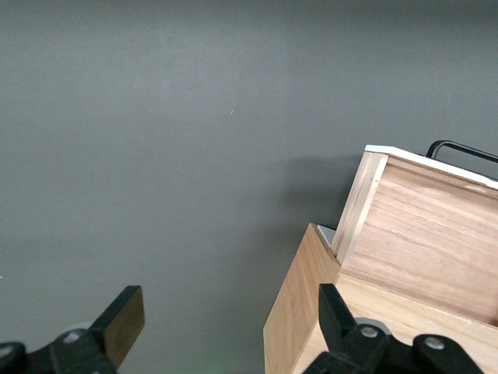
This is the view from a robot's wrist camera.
Input: how much do i slide the jaws over and up or down so they're lined up on the black handle @ (438,144)
Reply in plain English.
Output: Slide 27cm right and 10cm up.
Input: find the forward offset of the black handle @ (438,144) from the fingertips along the gripper's axis
Reply in plain English.
Output: Looks like 26cm.
